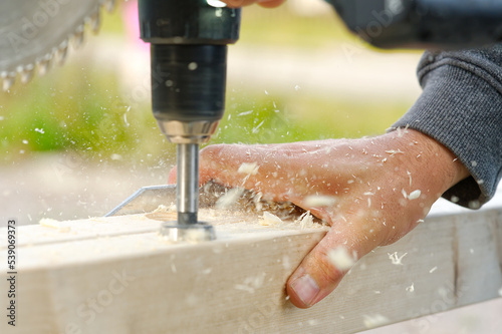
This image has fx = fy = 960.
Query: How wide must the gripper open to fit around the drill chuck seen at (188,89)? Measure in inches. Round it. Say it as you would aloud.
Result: two inches
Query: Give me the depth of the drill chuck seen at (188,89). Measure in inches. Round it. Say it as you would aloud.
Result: twenty-three inches
